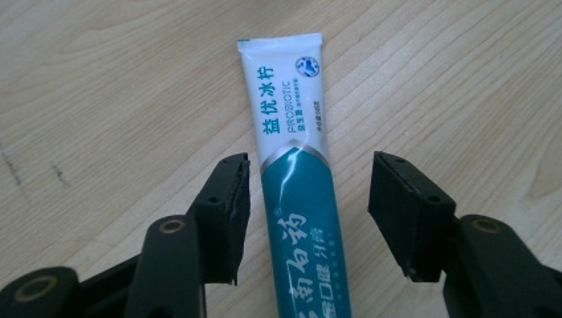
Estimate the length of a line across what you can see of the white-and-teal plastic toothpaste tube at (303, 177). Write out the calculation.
Physical size: about 3.2 cm
Opposite edges: (263, 182), (330, 174)
Apparent size = sqrt((330 - 263)^2 + (182 - 174)^2) = 67 px
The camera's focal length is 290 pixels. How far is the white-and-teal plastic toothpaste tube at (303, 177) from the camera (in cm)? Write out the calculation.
Depth = focal length * physical size / apparent size = 290 * 3.2 / 67 = 13.9 cm
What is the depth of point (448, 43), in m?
0.159
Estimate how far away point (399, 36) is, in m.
0.162
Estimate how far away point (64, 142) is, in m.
0.160
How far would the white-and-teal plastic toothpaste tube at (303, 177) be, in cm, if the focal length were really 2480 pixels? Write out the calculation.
Depth = focal length * physical size / apparent size = 2480 * 3.2 / 67 = 118.4 cm
